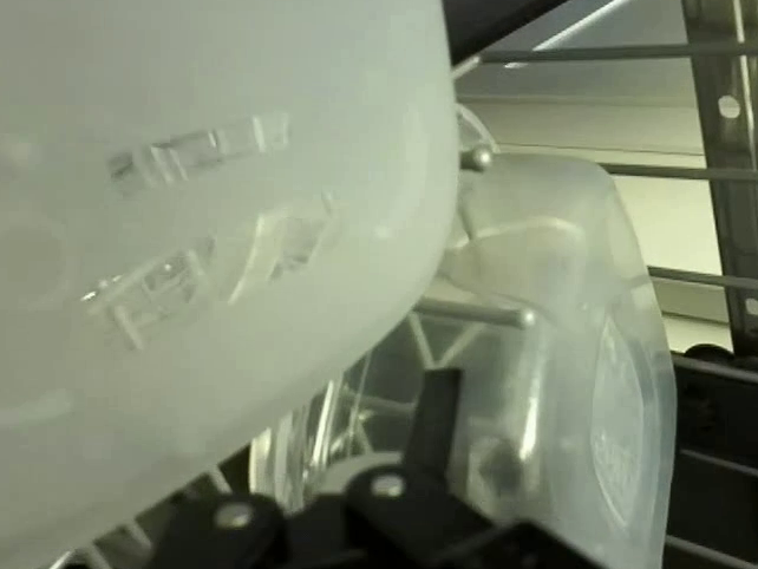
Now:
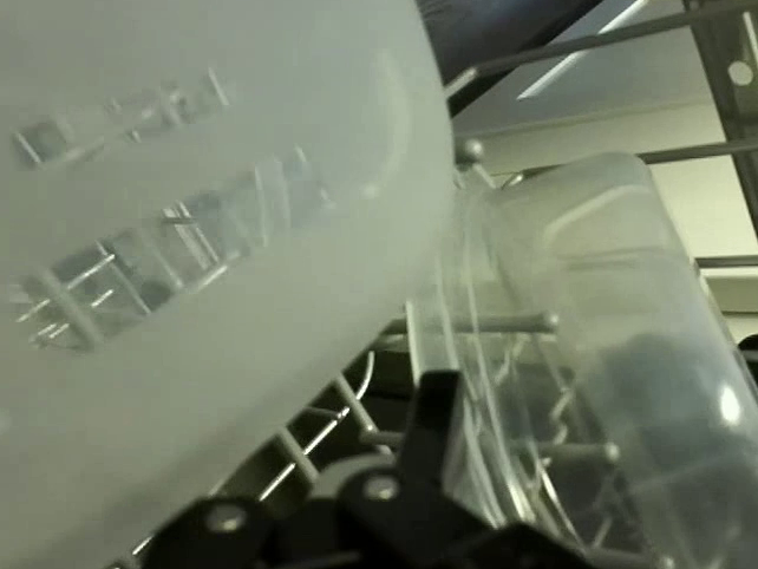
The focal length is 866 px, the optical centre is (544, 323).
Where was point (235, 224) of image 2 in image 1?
[268, 244]
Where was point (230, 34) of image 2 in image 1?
[283, 71]
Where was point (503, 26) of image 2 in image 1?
out of view
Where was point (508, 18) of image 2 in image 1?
out of view
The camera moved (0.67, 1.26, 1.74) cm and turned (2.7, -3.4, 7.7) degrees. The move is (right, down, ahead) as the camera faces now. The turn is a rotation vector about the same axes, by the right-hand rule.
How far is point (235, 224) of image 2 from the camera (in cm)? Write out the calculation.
Same point in image 1: (268, 244)
Lens distortion: small
Without the rotation = (268, 244) rotated by (-2.7, 3.4, -7.7) degrees = (319, 319)
Parallax in y = 319 − 224 = 95 px
Pixels from centre = 319 − 323 = -4 px
Depth = (focal length × move down − pixels from centre × move ahead) / parallax = (866 × 1.26 − (-4) × 1.74) / 95 = (1091.16 − (-6.96)) / 95 = 1098.12 / 95 = 11.6 cm
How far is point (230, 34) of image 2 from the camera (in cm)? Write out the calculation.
Same point in image 1: (283, 71)
Lens distortion: small
Without the rotation = (283, 71) rotated by (-2.7, 3.4, -7.7) degrees = (313, 151)
Parallax in y = 151 − 34 = 117 px
Pixels from centre = 151 − 323 = -172 px
Depth = (focal length × move down − pixels from centre × move ahead) / parallax = (866 × 1.26 − (-172) × 1.74) / 117 = (1091.16 − (-299.28)) / 117 = 1390.44 / 117 = 11.9 cm
